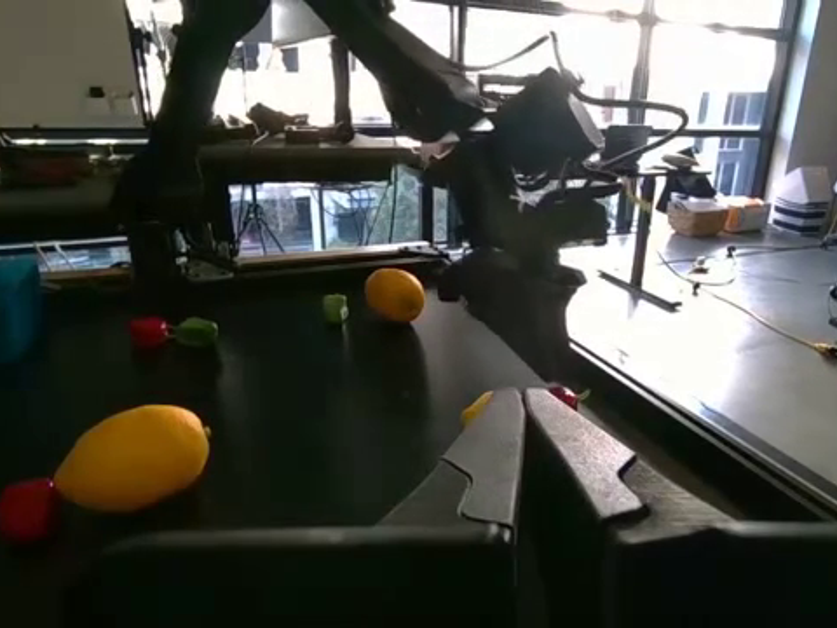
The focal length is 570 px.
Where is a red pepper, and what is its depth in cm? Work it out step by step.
Pixel: (30, 498)
Edges: (27, 480), (27, 543)
Size in the image = 543 - 480 = 63 px
Physical size: about 3.5 cm
Depth = focal length * physical size / size in the image = 570 * 3.5 / 63 = 31.7 cm
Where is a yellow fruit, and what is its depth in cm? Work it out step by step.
Pixel: (135, 461)
Edges: (112, 418), (152, 503)
Size in the image = sqrt((152 - 112)^2 + (503 - 418)^2) = 94 px
Physical size: about 5.5 cm
Depth = focal length * physical size / size in the image = 570 * 5.5 / 94 = 33.4 cm
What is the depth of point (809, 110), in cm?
487.5
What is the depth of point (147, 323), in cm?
55.2
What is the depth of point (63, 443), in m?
0.40
